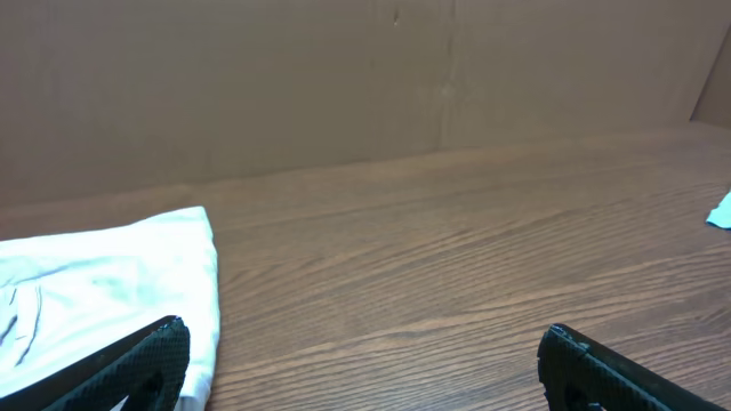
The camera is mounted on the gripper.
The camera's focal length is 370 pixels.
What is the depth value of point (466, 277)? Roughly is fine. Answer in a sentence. The depth of point (466, 277) is 381 mm.
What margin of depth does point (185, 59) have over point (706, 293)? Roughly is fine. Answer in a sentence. The distance from the camera to point (185, 59) minus the distance to point (706, 293) comes out to 136 mm.
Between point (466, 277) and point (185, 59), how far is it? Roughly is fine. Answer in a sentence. The estimated distance from point (466, 277) to point (185, 59) is 454 mm.
